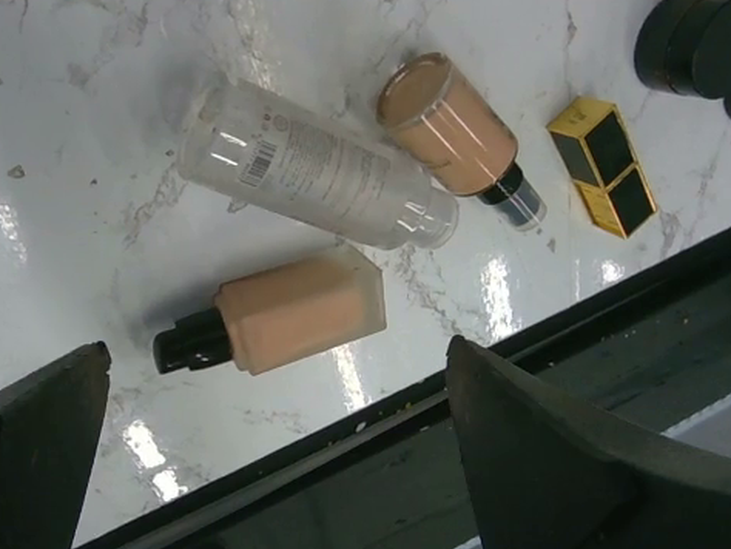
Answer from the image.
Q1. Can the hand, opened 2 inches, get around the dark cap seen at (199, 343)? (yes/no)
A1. yes

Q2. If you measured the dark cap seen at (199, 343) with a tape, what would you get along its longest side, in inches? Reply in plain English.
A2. 1.2 inches, roughly.

